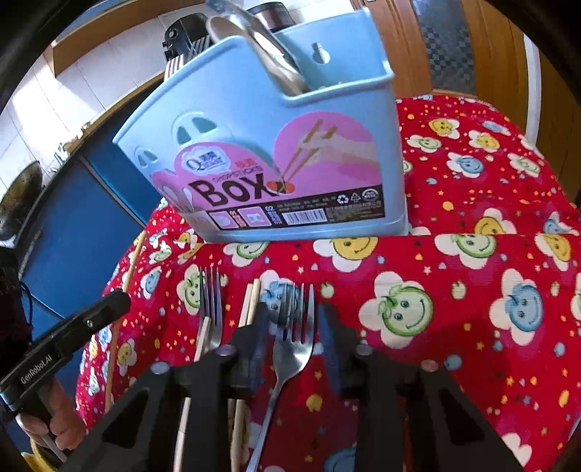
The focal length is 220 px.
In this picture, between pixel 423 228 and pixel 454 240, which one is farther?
pixel 423 228

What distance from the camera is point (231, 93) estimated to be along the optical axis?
0.244 feet

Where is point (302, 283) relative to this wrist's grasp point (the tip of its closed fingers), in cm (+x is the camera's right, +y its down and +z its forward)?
(0.5, -1.8, 0.3)

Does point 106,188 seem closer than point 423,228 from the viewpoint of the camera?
No

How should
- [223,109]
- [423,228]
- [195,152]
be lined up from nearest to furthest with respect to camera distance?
[223,109]
[195,152]
[423,228]

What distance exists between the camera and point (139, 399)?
0.050 m

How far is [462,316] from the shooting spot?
8.3cm

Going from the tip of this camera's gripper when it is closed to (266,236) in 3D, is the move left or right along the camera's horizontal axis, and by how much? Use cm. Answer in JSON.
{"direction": "left", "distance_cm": 1.9}

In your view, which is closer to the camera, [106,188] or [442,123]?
[442,123]

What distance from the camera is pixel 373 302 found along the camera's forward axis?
0.109 meters

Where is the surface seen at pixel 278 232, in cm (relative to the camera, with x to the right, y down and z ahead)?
(-0.9, -1.4, 15.3)

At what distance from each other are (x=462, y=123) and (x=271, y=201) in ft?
0.813

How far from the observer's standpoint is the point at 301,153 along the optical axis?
0.096m

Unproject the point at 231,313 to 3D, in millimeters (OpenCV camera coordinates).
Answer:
(-40, 41, 142)

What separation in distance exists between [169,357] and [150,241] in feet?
0.631

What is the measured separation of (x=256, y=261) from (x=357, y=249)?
0.070m

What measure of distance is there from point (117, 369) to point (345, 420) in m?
0.221

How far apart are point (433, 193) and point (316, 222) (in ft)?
0.337

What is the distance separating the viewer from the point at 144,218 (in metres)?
0.528

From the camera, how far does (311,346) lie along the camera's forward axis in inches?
4.51

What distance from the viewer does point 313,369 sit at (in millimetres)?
107

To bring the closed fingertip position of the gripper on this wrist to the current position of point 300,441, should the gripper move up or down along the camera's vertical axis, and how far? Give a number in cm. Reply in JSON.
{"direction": "down", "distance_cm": 5.9}

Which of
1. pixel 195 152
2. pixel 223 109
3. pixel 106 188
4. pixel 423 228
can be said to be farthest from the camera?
pixel 106 188

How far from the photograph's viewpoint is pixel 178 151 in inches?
4.28

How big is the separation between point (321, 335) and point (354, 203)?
0.232 ft

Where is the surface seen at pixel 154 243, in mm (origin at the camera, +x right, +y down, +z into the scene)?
(-190, -13, 268)

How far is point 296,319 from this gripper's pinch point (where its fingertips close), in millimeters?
5
